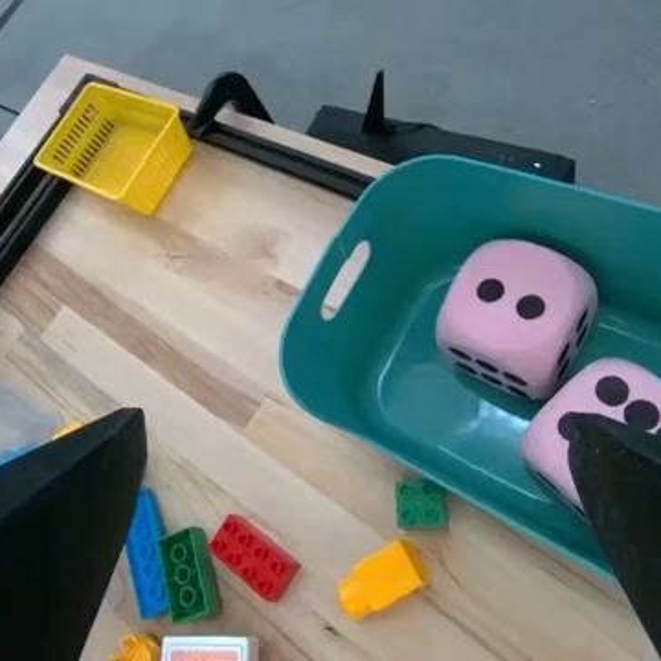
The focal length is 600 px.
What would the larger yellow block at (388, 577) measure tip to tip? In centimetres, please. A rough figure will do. 6
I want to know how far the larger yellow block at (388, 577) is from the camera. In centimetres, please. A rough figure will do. 39
